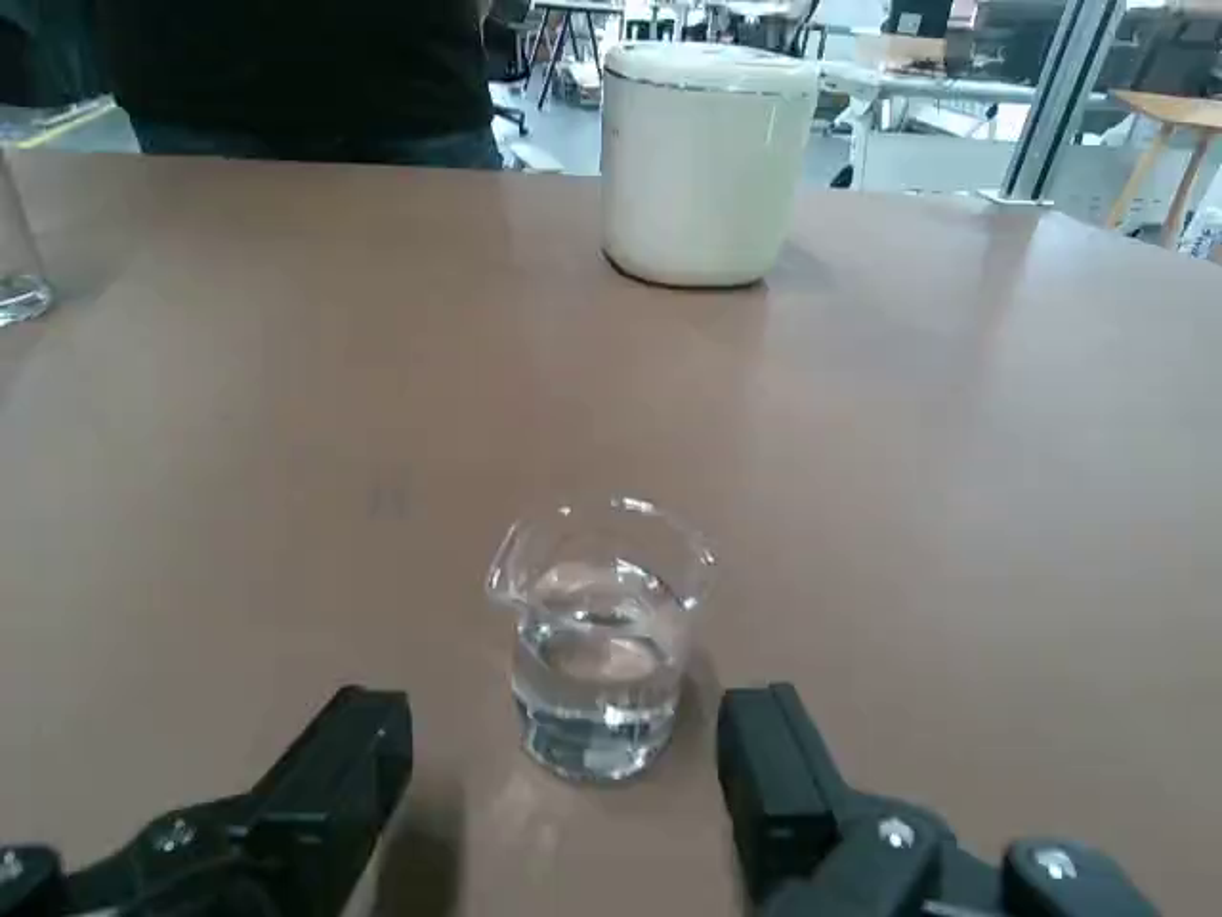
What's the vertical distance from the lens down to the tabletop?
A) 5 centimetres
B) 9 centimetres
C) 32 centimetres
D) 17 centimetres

D) 17 centimetres

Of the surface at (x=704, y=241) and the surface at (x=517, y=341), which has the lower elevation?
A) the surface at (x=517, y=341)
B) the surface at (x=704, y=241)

A) the surface at (x=517, y=341)

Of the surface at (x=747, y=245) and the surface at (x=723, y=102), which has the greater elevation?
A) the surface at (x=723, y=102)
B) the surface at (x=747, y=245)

A) the surface at (x=723, y=102)

